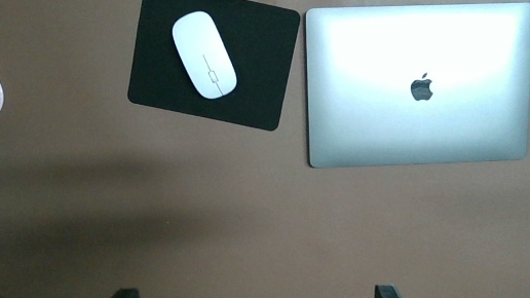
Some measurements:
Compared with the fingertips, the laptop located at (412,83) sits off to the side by 180 mm right.
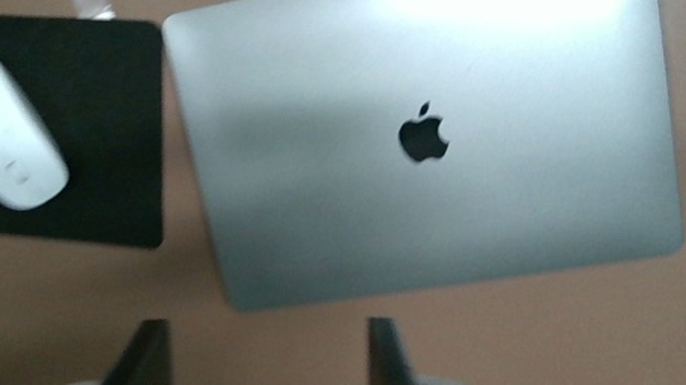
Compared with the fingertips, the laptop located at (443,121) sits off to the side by 97 mm right.
